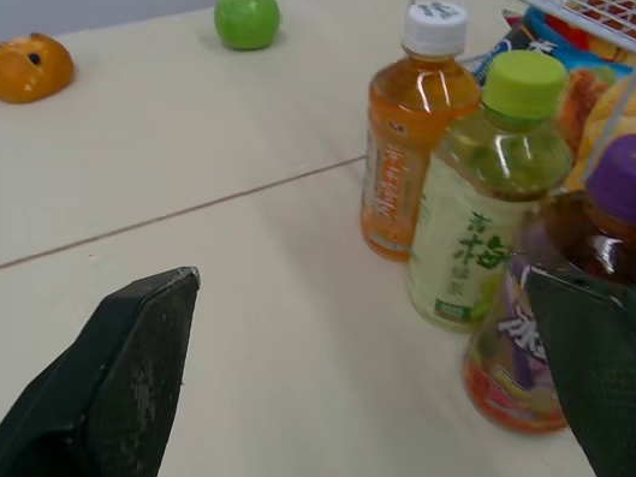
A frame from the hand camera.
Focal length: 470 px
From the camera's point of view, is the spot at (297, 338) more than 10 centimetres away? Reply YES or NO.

YES

